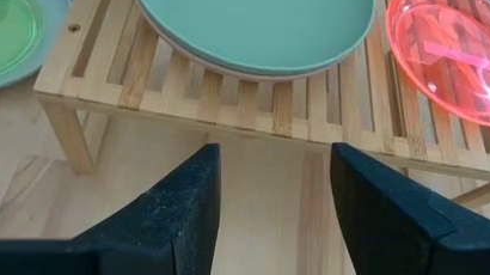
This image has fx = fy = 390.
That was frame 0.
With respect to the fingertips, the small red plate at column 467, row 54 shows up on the right side of the frame.
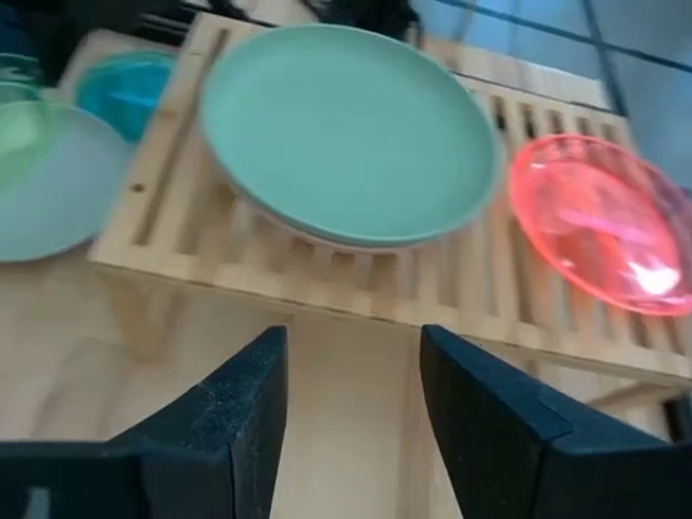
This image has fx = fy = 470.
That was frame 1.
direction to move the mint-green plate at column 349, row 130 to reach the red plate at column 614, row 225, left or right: right
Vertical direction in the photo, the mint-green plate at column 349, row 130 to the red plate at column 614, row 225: down.
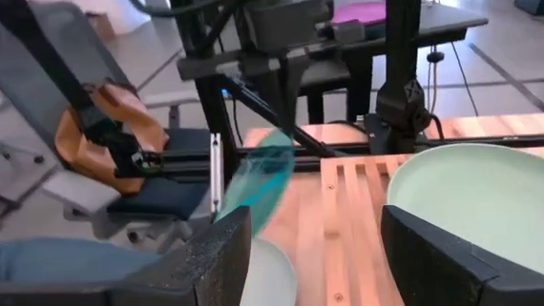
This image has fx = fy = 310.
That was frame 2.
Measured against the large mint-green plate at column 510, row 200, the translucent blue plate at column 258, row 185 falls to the left in the image.
